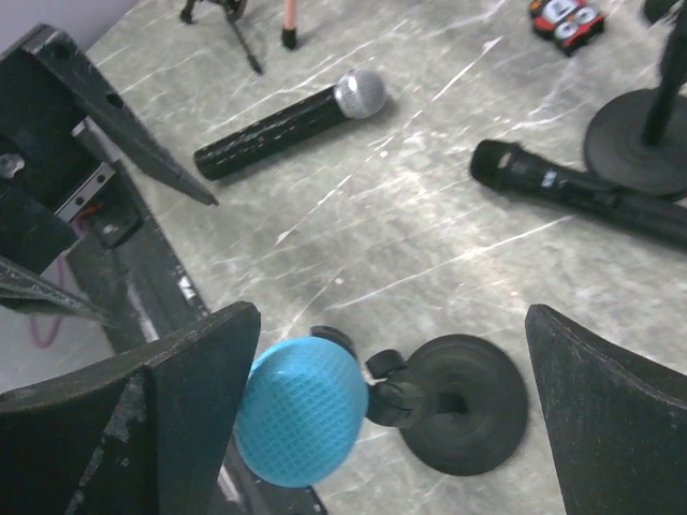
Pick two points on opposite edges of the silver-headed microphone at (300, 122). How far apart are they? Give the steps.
Physical span ≈ 23.0 cm
Edge pixels: (202, 172), (382, 82)
Span in the image = √((382 - 202)² + (172 - 82)²) = 201 px
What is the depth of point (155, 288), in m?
0.535
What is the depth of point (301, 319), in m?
0.470
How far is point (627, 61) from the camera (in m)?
0.443
